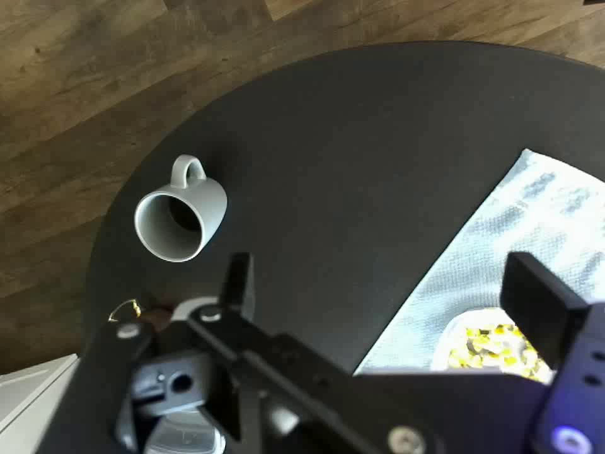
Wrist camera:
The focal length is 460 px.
The real-world distance between the bowl at 447,343 and the point at 30,115 is approximately 151.7 centimeters.
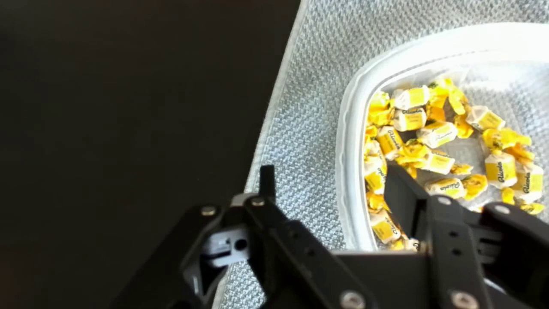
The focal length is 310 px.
The real-world distance between the candy at 437,134 and the towel at 300,141 is approximately 9.5 centimeters.
